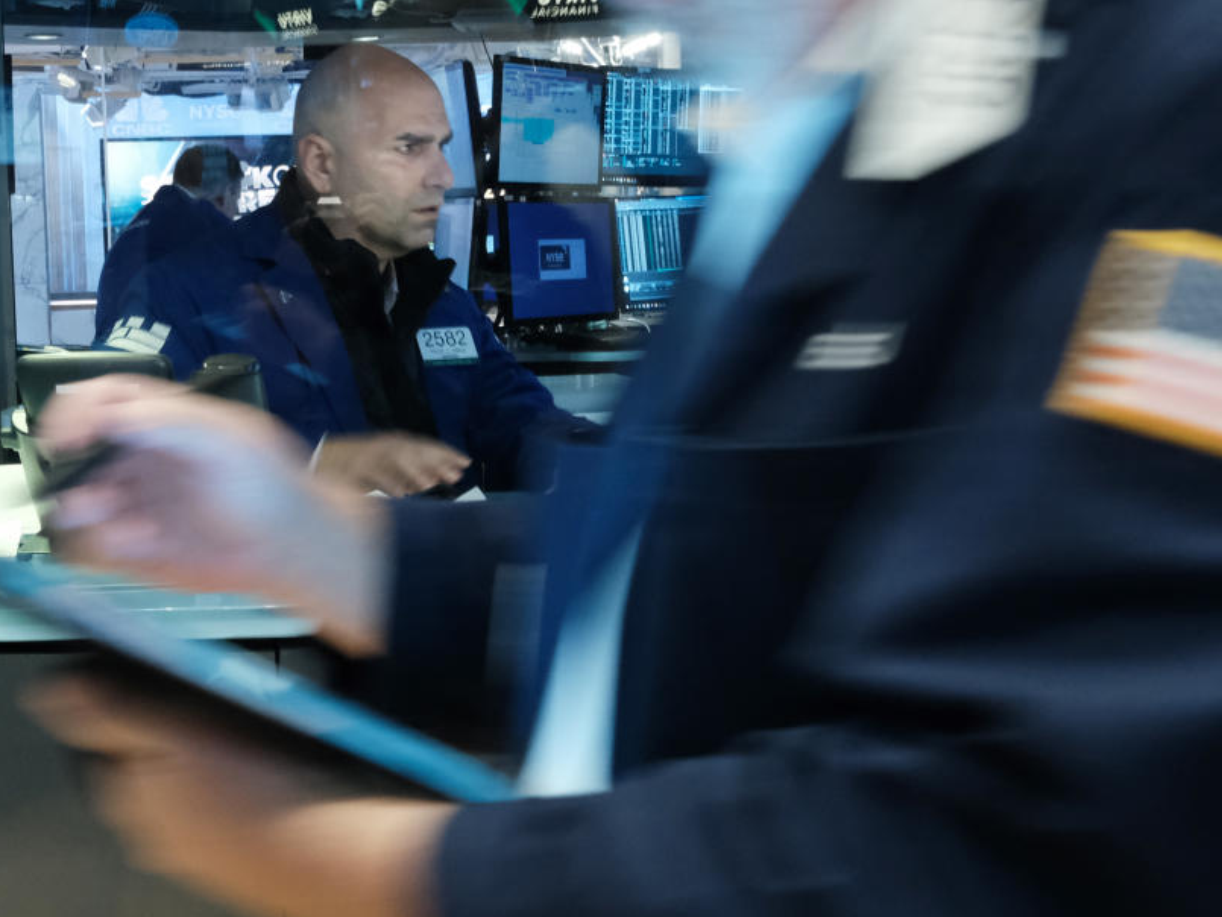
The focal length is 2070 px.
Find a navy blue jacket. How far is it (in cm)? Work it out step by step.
Pixel: (319, 356)
Edge pixels: (138, 284), (591, 431)
Size in the image = √((591 - 138)² + (431 - 284)²) = 476 px
Physical size ≈ 56.7 cm
Depth = focal length · physical size / size in the image = 2070 · 56.7 / 476 = 246.6 cm
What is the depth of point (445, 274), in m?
2.511
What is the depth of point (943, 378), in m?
0.929
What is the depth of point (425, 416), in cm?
246.9
